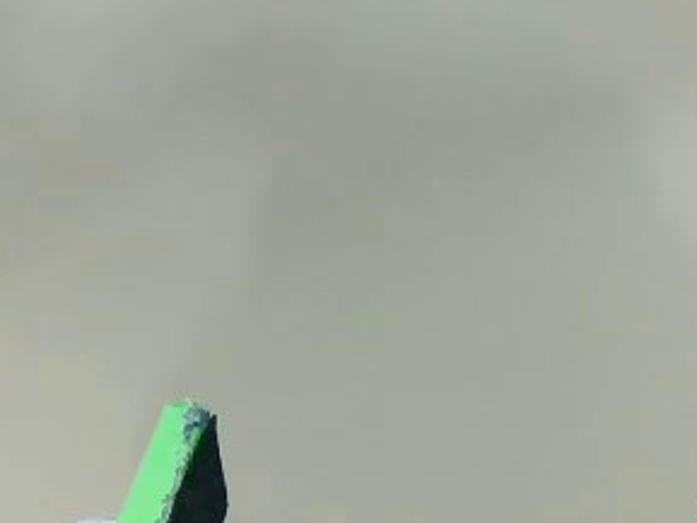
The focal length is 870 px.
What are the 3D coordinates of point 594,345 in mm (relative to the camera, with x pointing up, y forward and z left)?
(-30, 292, -84)

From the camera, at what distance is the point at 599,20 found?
1.187 ft

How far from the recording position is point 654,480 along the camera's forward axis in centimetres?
26.6

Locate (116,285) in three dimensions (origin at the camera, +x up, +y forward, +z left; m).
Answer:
(-0.010, 0.332, 0.090)

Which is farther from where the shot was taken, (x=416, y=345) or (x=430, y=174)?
(x=430, y=174)

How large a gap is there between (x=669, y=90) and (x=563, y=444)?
15.8 centimetres

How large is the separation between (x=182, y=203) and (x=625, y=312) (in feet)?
0.578

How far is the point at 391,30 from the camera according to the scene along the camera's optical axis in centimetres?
37.5

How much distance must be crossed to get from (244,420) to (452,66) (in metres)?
0.170

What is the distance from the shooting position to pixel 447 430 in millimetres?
286

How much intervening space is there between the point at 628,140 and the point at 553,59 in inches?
2.04

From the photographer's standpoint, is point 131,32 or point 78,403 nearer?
point 78,403

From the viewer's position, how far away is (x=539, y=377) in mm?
290

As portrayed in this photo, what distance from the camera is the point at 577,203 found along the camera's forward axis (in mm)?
320

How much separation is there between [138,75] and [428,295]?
0.173 metres

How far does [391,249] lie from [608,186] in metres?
0.086

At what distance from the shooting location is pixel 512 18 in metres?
0.369

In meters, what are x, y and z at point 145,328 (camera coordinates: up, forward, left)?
(-0.025, 0.321, 0.076)

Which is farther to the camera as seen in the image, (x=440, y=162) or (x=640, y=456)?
(x=440, y=162)

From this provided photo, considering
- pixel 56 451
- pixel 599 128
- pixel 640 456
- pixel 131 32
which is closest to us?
pixel 640 456

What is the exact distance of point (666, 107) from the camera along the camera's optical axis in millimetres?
335

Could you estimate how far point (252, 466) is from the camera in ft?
0.952

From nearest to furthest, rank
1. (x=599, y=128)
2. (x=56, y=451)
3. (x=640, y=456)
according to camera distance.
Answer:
(x=640, y=456) → (x=56, y=451) → (x=599, y=128)
